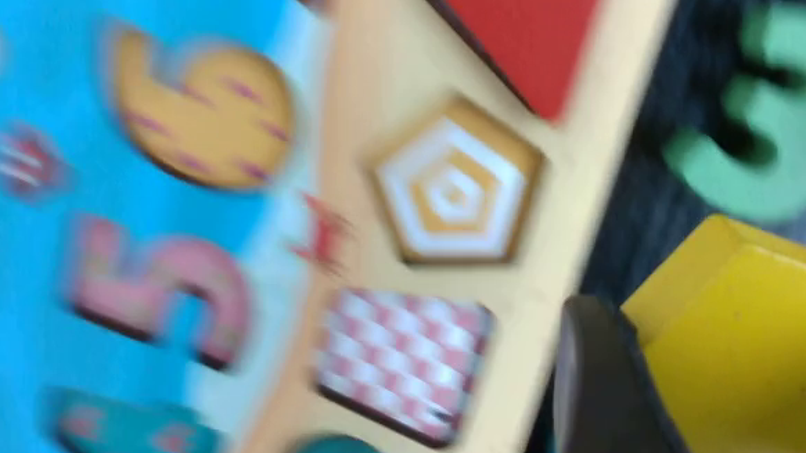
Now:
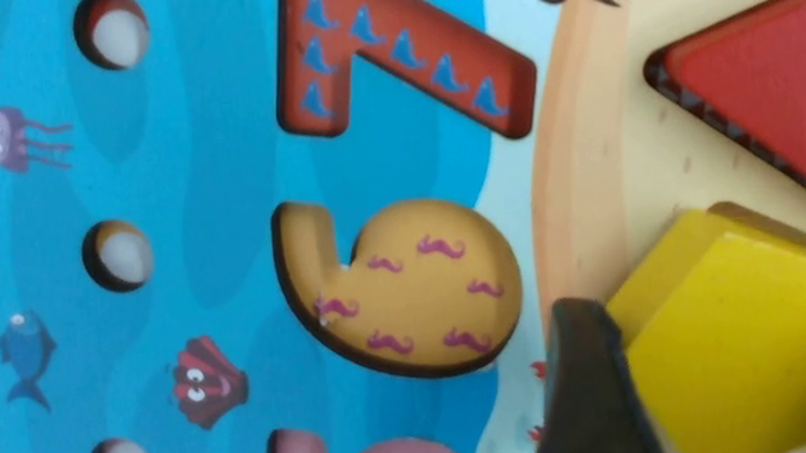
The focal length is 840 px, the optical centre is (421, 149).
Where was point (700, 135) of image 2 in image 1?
[450, 38]
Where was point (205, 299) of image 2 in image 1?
[42, 97]
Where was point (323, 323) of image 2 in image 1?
[138, 134]
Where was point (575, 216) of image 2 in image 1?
[351, 83]
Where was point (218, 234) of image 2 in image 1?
[62, 45]
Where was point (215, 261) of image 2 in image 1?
[56, 66]
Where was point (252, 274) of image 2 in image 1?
[86, 83]
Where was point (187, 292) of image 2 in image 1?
[27, 88]
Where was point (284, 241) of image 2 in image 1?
[118, 62]
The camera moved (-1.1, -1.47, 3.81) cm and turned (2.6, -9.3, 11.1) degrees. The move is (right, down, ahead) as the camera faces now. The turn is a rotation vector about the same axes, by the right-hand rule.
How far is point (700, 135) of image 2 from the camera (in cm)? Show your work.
In image 1: (450, 38)
Lens distortion: small
Corrected for the turn = (450, 38) rotated by (-2.6, 9.3, -11.1) degrees = (568, 58)
Disparity in x = 568 - 700 = -132 px
Pixels from centre = 568 - 421 = 147 px
Depth = (focal length · move right - pixels from centre · move ahead) / disparity = (840 · (-1.1) - 147 · 3.81) / (-132) = (-924 - 560.07) / (-132) = -1484.07 / (-132) = 11.2 cm
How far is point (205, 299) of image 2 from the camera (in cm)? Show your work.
In image 1: (42, 97)
Lens distortion: small
Corrected for the turn = (42, 97) rotated by (-2.6, 9.3, -11.1) degrees = (196, 194)
Disparity in y = 194 - 299 = -105 px
Pixels from centre = 194 - 149 = 45 px
Depth = (focal length · move down - pixels from centre · move ahead) / disparity = (840 · (-1.47) - 45 · 3.81) / (-105) = (-1234.8 - 171.45) / (-105) = -1406.25 / (-105) = 13.4 cm
